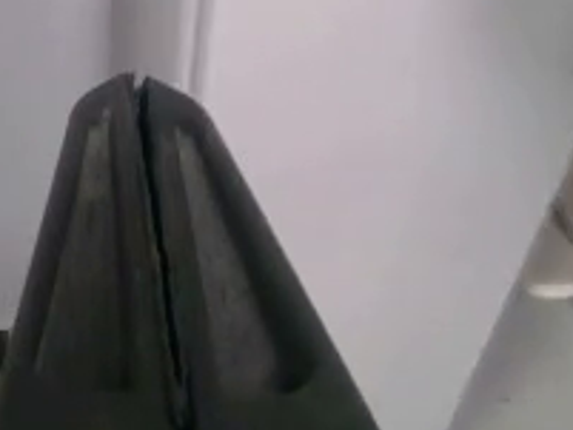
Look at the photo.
Relative to the camera, the spot at [366, 41] sits at a depth of 0.508 m.
Seen from the camera, the spot at [1, 263] lies at a depth of 0.937 m.
Between the spot at [32, 12] and the spot at [420, 64], the one more in the foreground is the spot at [420, 64].
The actual distance between the spot at [366, 41] and the spot at [32, 12] is close to 0.353 m.
The distance from the spot at [115, 7] to the spot at [420, 64] is 0.300 m.
Between the spot at [115, 7] and the spot at [349, 29], the nearer to the camera turns out to be the spot at [349, 29].
The Euclidean distance from the spot at [64, 44] to the spot at [1, 263] measures 0.277 m.
